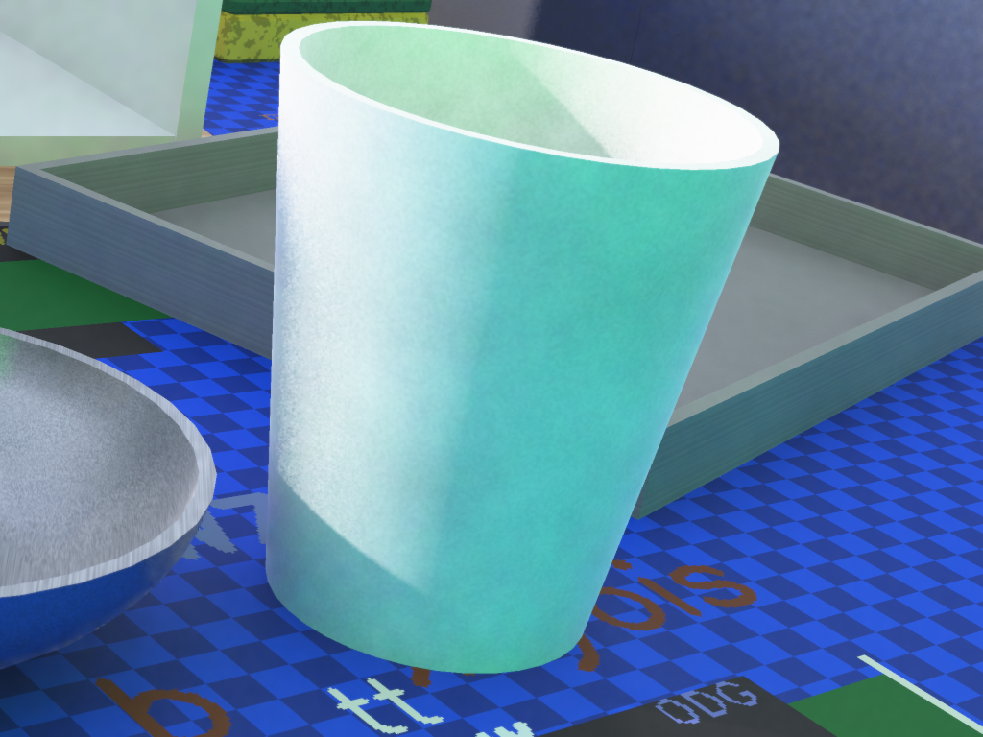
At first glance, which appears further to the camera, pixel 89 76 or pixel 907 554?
pixel 89 76

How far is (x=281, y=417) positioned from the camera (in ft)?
1.20

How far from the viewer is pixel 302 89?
34.0 centimetres

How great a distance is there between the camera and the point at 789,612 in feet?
1.37

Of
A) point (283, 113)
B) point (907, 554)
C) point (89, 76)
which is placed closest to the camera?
point (283, 113)

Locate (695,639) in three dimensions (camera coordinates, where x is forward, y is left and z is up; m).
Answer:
(0.398, -0.039, -0.052)

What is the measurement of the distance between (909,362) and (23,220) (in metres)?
0.24

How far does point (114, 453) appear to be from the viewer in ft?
1.24

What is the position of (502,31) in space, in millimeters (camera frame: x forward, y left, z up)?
(1054, -6, 172)

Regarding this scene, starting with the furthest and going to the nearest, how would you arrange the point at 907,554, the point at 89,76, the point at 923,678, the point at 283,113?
the point at 89,76 > the point at 907,554 > the point at 923,678 > the point at 283,113

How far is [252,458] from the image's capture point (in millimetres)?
437

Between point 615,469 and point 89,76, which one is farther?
point 89,76

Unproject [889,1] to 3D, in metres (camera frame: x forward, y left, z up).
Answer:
(0.879, -0.169, 0.156)

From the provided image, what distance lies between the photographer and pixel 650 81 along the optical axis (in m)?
0.40

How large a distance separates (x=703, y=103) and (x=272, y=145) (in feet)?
0.80

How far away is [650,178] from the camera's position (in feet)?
1.07

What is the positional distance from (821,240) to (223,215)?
20.6 cm

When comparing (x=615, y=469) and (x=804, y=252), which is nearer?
(x=615, y=469)

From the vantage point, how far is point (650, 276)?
0.34 meters

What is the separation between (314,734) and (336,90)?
105 millimetres

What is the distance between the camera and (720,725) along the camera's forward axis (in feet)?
1.21

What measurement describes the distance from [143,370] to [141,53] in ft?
0.63

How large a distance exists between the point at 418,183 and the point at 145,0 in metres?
0.33
